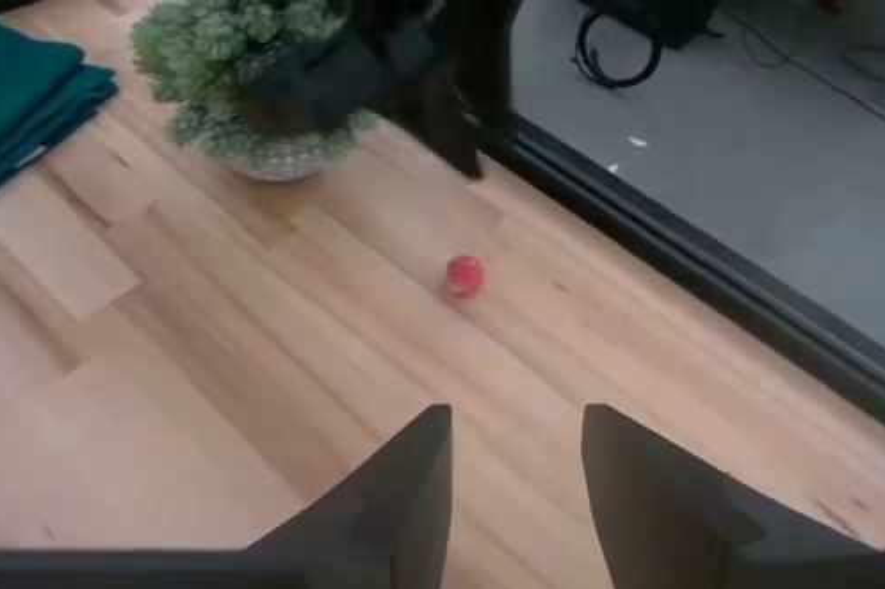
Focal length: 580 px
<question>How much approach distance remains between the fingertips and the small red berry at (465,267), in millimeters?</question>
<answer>about 268 millimeters</answer>
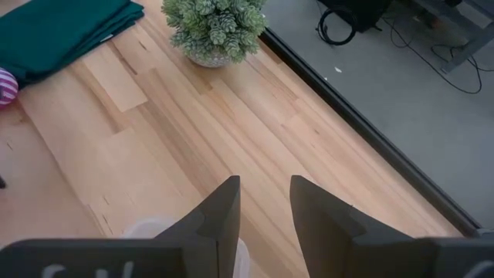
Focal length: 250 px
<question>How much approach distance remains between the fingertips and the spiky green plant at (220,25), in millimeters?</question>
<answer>about 258 millimeters</answer>
